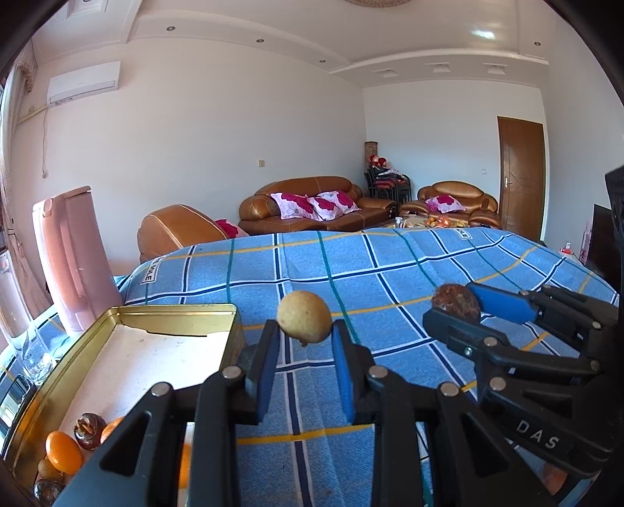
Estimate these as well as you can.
Prompt: Would pushing the small tan round fruit at x=304, y=317 to the right, as seen from the camera, move it toward the dark brown fruit at x=453, y=298?
Response: Yes

Prompt: Seen from the camera, does reaching the small tan round fruit at x=304, y=317 from its left put the hand between the dark brown fruit at x=453, y=298 and the small tan round fruit at x=304, y=317?
Response: No

